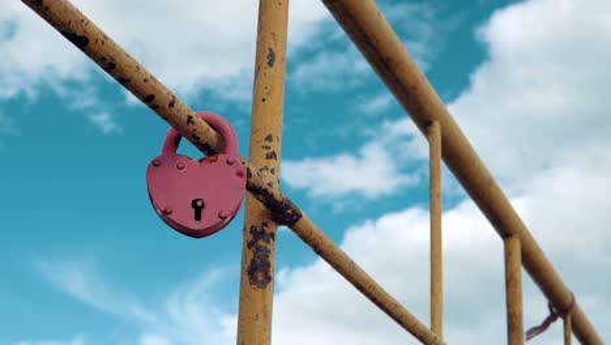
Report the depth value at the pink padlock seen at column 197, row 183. 116.9 cm
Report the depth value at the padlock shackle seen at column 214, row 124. 121.2 cm
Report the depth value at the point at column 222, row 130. 121.0 cm
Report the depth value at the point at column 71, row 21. 105.5 cm
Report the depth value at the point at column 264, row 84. 136.8 cm
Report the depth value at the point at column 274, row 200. 129.1 cm
